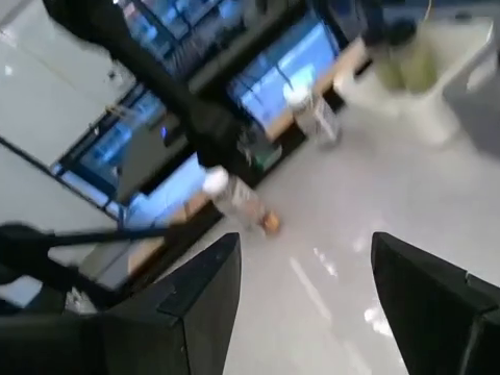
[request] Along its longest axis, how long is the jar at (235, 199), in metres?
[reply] 0.135 metres
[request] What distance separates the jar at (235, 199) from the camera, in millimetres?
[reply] 509 millimetres
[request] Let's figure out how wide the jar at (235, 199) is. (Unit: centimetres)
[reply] 5.3 centimetres
